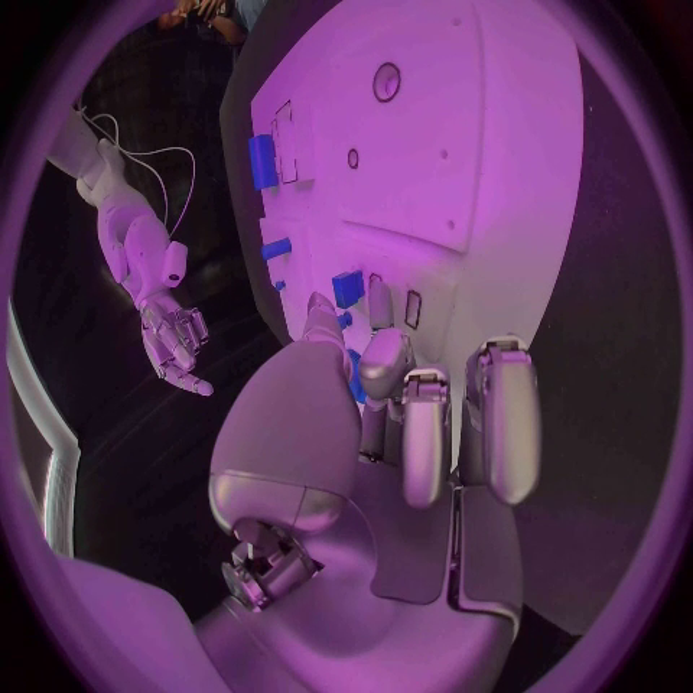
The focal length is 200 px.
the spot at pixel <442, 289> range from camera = 118mm
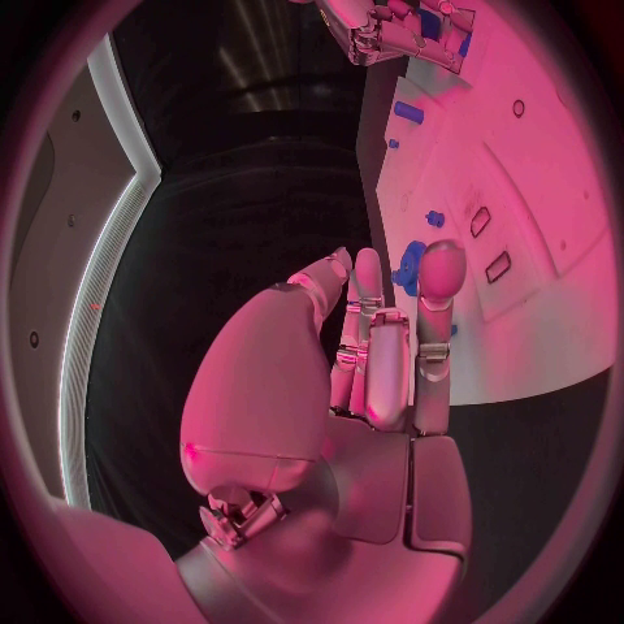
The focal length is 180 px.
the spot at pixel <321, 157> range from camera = 919mm
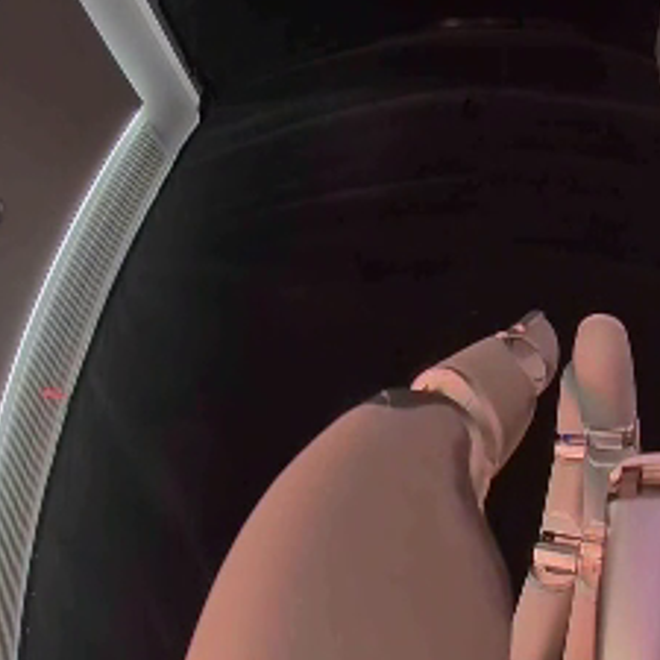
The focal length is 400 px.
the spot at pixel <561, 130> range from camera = 758mm
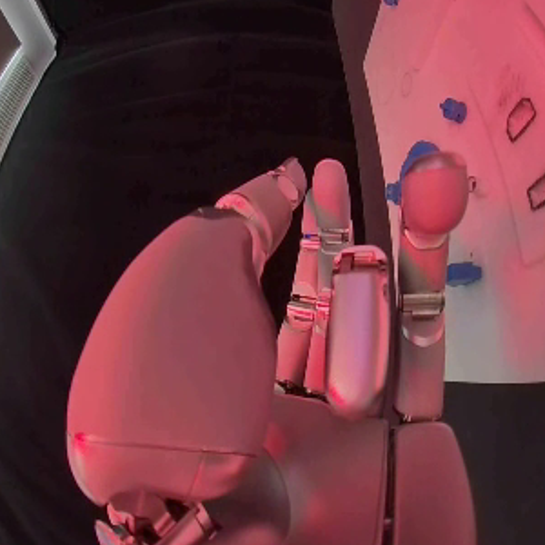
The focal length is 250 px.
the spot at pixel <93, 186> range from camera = 647mm
